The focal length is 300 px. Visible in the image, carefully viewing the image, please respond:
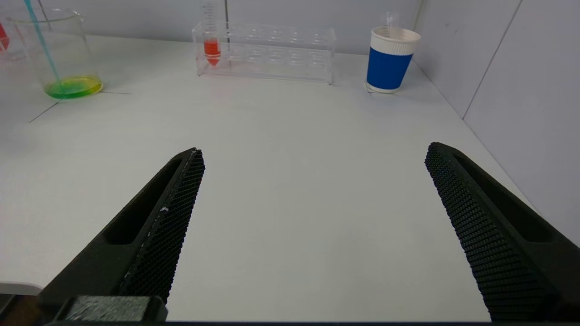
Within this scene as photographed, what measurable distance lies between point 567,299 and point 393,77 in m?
0.47

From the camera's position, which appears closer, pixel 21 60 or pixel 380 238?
pixel 380 238

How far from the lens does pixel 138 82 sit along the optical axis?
48.1cm

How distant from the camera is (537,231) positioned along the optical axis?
3.16 inches

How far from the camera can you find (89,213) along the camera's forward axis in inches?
10.45

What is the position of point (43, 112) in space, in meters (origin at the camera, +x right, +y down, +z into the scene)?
(-0.332, -0.072, 0.390)

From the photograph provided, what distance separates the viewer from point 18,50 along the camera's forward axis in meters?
0.53

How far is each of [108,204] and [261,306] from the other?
176 millimetres

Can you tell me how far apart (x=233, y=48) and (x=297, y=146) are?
1.196 ft

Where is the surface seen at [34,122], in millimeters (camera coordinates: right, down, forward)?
(-328, -56, 372)

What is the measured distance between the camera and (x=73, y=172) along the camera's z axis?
30.5cm

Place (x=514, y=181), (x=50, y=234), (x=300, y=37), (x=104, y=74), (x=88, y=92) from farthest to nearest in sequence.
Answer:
(x=300, y=37)
(x=104, y=74)
(x=88, y=92)
(x=514, y=181)
(x=50, y=234)

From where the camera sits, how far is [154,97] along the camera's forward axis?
0.44m

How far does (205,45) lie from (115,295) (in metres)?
0.50

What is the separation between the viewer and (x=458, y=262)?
24.9cm

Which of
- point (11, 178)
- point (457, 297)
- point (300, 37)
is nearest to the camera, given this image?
point (457, 297)

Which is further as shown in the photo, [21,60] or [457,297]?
[21,60]

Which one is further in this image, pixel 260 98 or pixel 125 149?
pixel 260 98

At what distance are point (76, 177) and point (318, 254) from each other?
25.7cm

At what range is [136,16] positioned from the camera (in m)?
0.63

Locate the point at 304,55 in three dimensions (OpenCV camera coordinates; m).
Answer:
(0.026, -0.232, 0.612)

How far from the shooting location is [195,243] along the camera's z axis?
0.25 metres

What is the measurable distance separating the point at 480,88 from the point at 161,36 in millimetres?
636
